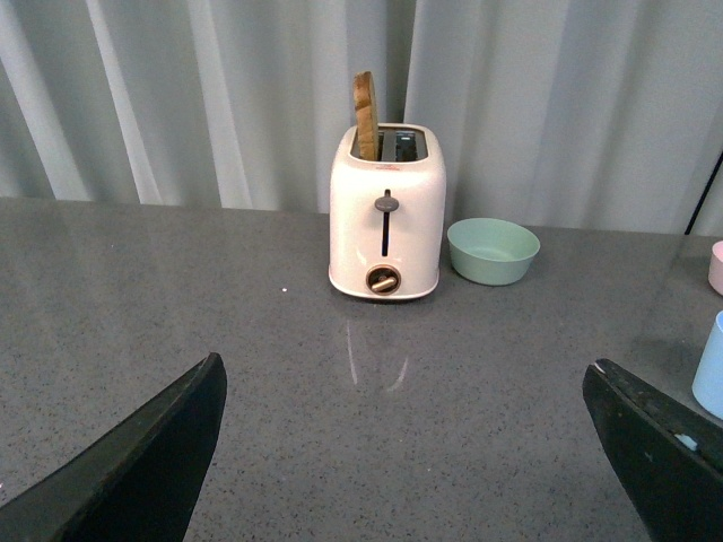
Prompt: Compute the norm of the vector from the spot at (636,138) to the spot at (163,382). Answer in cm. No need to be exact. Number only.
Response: 71

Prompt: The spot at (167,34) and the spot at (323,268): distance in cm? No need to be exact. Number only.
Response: 42

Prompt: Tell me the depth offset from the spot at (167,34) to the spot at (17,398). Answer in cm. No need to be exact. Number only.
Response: -24

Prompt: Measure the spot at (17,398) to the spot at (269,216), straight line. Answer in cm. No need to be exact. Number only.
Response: 45

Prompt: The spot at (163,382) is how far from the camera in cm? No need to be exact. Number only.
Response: 43

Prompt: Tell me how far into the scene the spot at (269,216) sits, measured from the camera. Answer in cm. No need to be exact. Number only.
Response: 77

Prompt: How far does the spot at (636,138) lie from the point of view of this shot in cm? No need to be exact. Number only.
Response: 66

